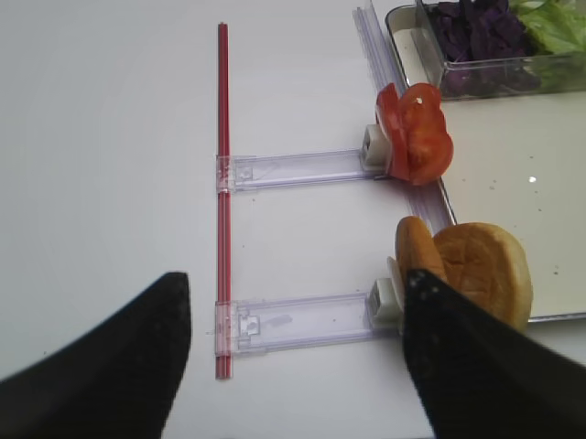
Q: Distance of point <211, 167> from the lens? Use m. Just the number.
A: 0.41
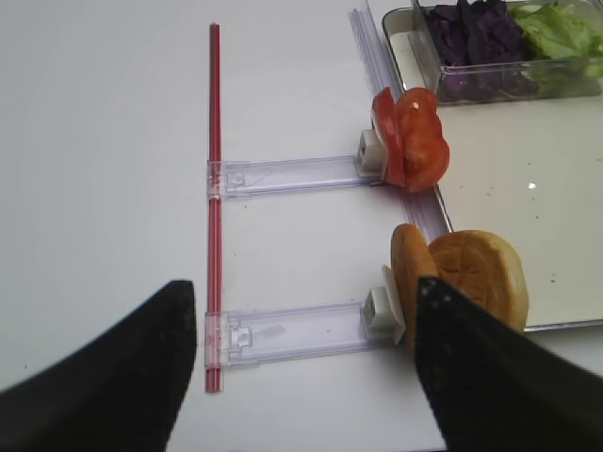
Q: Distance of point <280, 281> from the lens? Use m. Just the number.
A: 0.36
